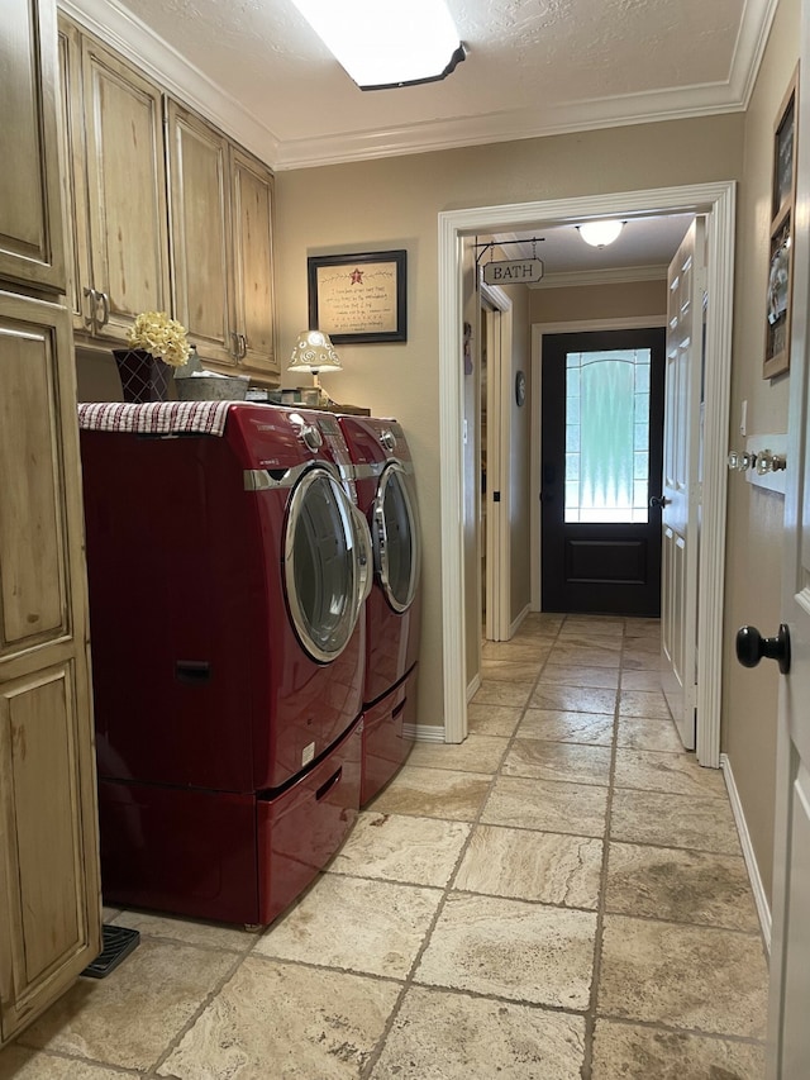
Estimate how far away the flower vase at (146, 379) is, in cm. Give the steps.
Endpoints: (117, 373), (173, 373)
True span ≈ 15.8 cm
Apparent span = 173 − 117 = 56 px
Focal length ≈ 760 px
Depth = focal length × true span / apparent span = 760 × 15.8 / 56 = 214.4 cm
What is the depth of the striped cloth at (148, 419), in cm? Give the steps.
Endpoints: (78, 419), (226, 419)
True span ≈ 36.4 cm
Apparent span = 226 − 78 = 148 px
Depth = focal length × true span / apparent span = 760 × 36.4 / 148 = 186.9 cm
